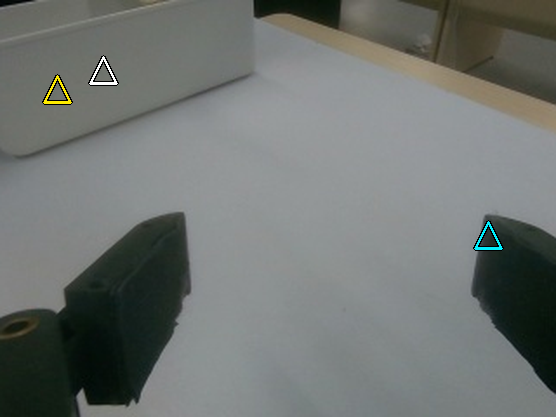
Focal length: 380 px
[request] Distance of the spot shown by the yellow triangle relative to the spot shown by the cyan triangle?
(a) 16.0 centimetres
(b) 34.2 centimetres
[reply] b
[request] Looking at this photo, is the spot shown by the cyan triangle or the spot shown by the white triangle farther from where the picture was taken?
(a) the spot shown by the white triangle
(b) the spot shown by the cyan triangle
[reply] a
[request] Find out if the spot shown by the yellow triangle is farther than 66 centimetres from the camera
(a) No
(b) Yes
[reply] a
